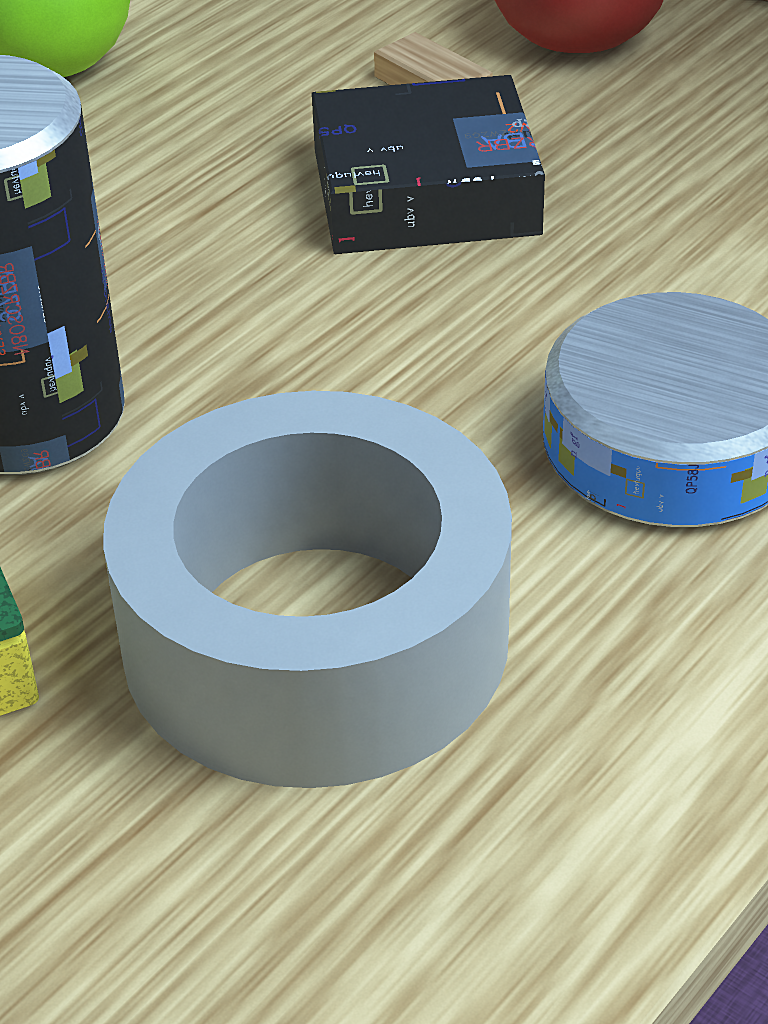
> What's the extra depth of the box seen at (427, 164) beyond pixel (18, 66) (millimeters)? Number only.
126
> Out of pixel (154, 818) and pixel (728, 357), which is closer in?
pixel (154, 818)
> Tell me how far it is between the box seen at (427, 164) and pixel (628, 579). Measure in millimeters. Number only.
201
